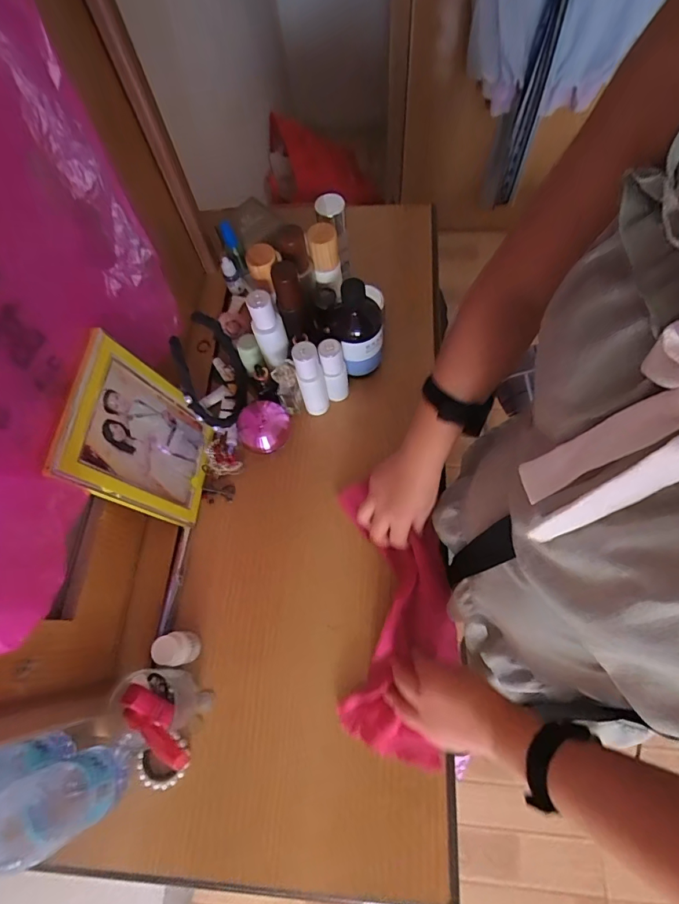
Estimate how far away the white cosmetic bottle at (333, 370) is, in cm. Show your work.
Edge pixels: (326, 338), (341, 401)
True size ≈ 9.1 cm
Size in the image = √((341 − 326)² + (401 − 338)²) = 65 px
Focal length ≈ 450 px
Distance from the camera = focal length × true size ÷ size in the image = 450 × 9.1 ÷ 65 = 63.0 cm
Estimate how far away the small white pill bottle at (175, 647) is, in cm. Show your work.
Edge pixels: (150, 649), (201, 649)
True size ≈ 6.1 cm
Size in the image = 201 − 150 = 51 px
Distance from the camera = focal length × true size ÷ size in the image = 450 × 6.1 ÷ 51 = 53.8 cm
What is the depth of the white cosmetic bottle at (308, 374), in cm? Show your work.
Edge pixels: (301, 341), (320, 415)
True size ≈ 10.5 cm
Size in the image = √((320 − 301)² + (415 − 341)²) = 76 px
Distance from the camera = focal length × true size ÷ size in the image = 450 × 10.5 ÷ 76 = 62.2 cm
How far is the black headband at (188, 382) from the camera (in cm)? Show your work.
Edge pixels: (191, 316), (235, 424)
True size ≈ 16.0 cm
Size in the image = √((235 − 191)² + (424 − 316)²) = 117 px
Distance from the camera = focal length × true size ÷ size in the image = 450 × 16.0 ÷ 117 = 61.5 cm
